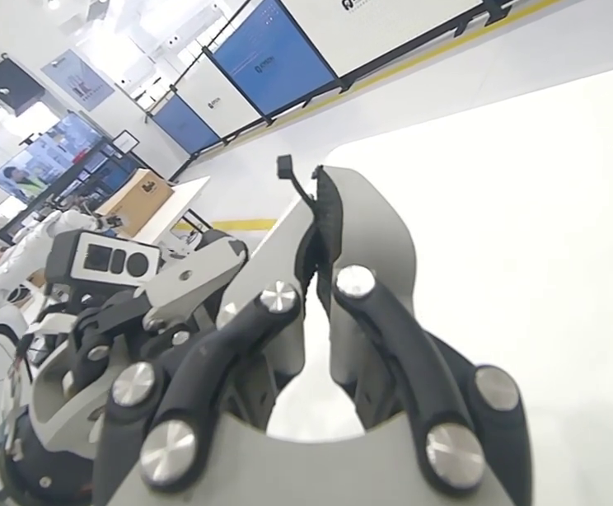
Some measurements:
[request] please estimate depth for the surface at (582,160)
Tell me briefly.
[reply] Its depth is about 31.1 cm.
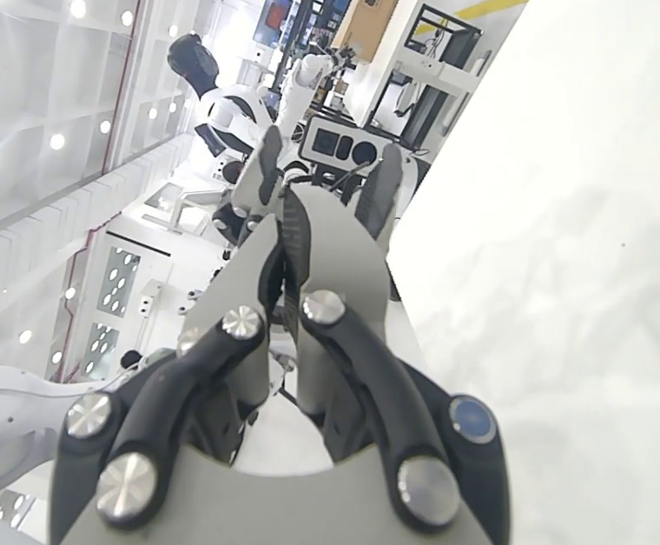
[request] please estimate depth for the surface at (130,173)
Tell me briefly.
[reply] Its depth is about 494.7 cm.
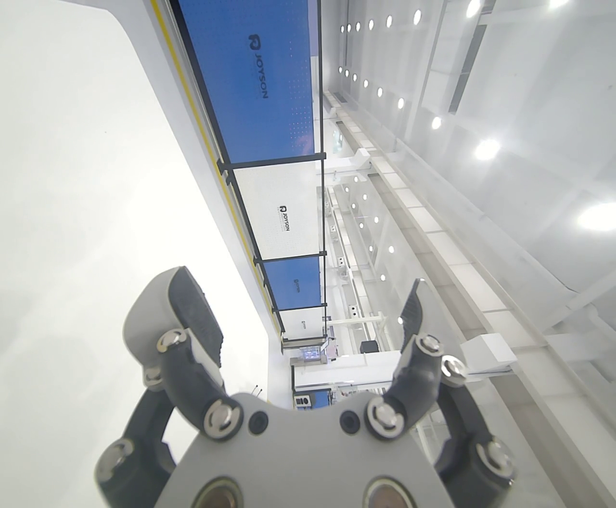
[request] please estimate depth for the surface at (496,285)
Tell me briefly.
[reply] Its depth is about 292.7 cm.
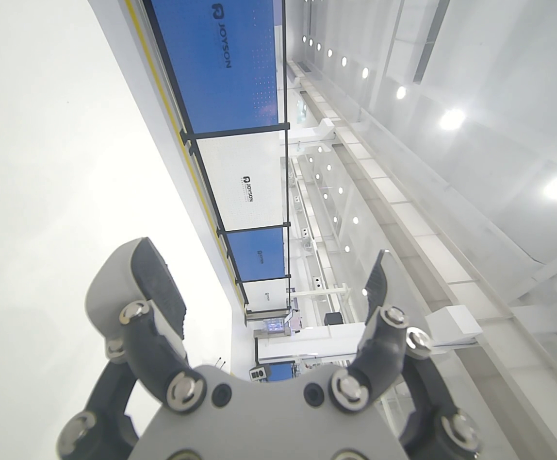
[request] please estimate depth for the surface at (116,246)
Tell me briefly.
[reply] Its depth is about 29.4 cm.
